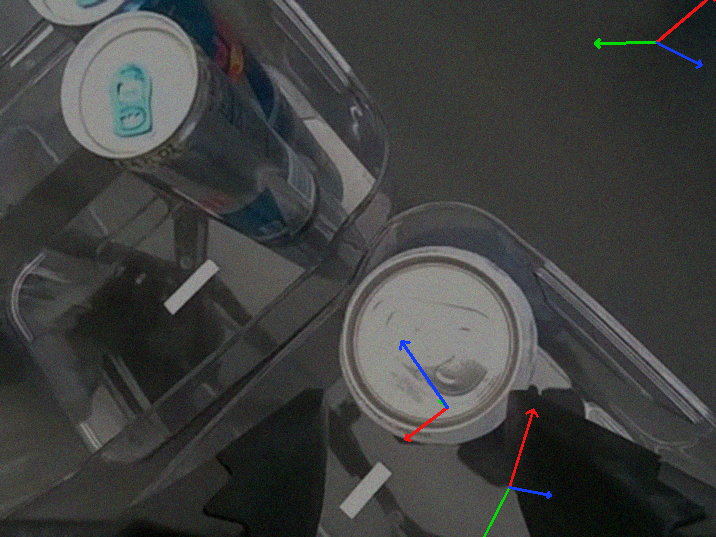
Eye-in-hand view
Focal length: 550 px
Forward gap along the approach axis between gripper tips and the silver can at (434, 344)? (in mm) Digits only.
58
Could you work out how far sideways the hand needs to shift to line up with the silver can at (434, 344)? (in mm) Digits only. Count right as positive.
+10
